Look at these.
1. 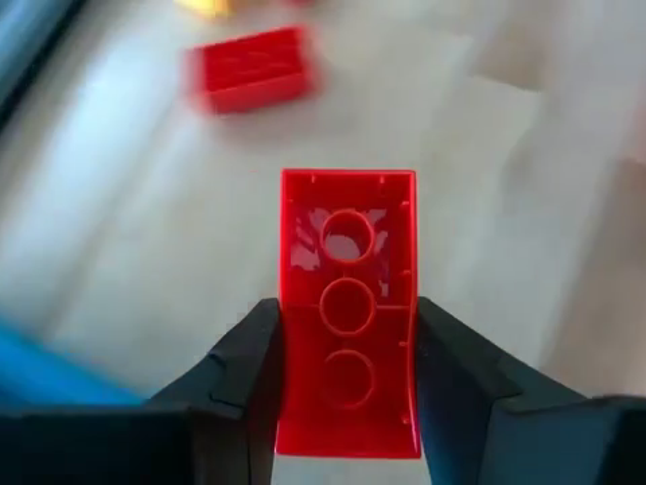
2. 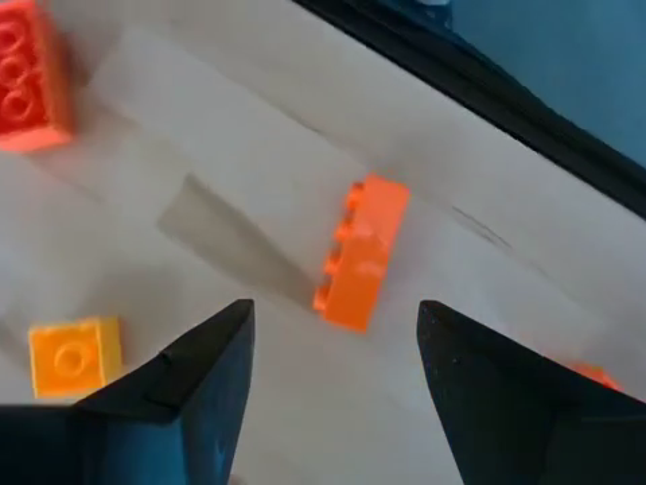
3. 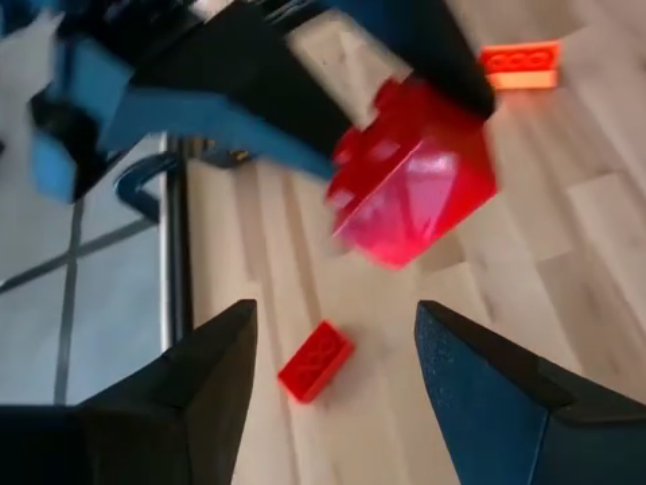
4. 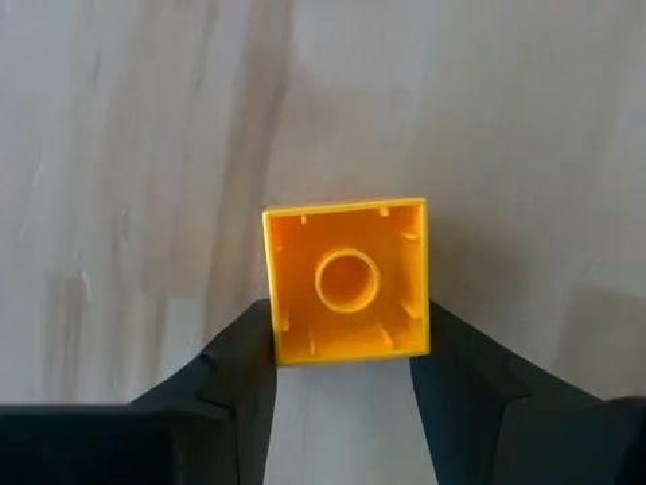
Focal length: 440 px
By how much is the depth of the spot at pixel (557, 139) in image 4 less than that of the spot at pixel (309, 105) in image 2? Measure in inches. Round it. 4 inches.
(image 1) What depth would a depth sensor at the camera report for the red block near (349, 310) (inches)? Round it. About 4 inches.
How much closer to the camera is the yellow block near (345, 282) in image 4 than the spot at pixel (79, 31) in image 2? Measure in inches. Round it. 5 inches.
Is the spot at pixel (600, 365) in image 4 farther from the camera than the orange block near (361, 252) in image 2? No.
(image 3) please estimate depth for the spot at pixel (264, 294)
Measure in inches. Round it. About 17 inches.
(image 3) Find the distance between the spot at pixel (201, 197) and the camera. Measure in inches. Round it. About 20 inches.
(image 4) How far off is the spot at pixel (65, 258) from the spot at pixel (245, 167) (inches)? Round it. About 2 inches.
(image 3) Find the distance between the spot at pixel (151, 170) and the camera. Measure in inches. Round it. About 21 inches.
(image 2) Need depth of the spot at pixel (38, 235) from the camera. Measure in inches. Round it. About 8 inches.
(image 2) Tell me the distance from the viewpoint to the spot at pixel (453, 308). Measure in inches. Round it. About 9 inches.
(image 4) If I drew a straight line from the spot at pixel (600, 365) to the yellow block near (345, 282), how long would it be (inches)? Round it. About 3 inches.
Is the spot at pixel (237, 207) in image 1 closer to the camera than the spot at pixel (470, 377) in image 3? No.
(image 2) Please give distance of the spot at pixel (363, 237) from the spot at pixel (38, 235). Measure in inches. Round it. About 6 inches.
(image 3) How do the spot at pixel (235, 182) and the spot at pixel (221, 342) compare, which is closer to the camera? The spot at pixel (221, 342).
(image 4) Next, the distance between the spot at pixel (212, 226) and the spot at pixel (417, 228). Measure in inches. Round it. About 2 inches.
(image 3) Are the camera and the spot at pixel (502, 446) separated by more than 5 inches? No.
